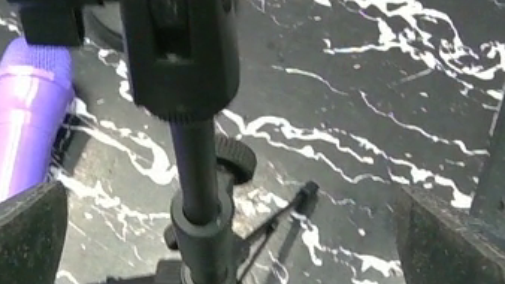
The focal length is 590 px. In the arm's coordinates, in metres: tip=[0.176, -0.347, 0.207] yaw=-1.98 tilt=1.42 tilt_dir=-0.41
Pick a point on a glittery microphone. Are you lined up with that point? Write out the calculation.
Glittery microphone: pixel (30, 85)
Where the gripper would land if lowered straight down: (229, 198)
Error right in the picture ≈ -0.116 m
Error up in the picture ≈ 0.134 m
Picture right, in the arm's axes = (cos(yaw), sin(yaw)) = (cos(-1.98), sin(-1.98)) = (-0.398, -0.917)
Picture up, in the arm's axes = (-sin(yaw), cos(yaw)) = (0.917, -0.398)
Move = error right × picture right + error up × picture up = -0.116 × (-0.398, -0.917) + 0.134 × (0.917, -0.398) = (0.169, 0.053) m
Goal = tip + move = (0.176, -0.347) + (0.169, 0.053) = (0.345, -0.294) m
Length of the move = √(0.169² + 0.053²) = 0.177 m
Lined up (within 0.02 m)? 0.177 ≥ 0.02, so no
